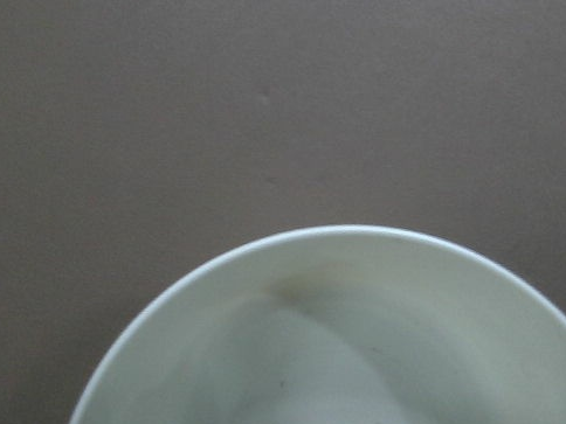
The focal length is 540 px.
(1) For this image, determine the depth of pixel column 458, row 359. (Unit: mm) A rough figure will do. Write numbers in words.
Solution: one hundred fifty-six millimetres
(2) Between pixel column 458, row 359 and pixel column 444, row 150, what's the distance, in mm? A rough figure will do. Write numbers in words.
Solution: sixty-six millimetres
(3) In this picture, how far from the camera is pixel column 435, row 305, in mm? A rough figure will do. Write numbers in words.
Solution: one hundred fifty-five millimetres
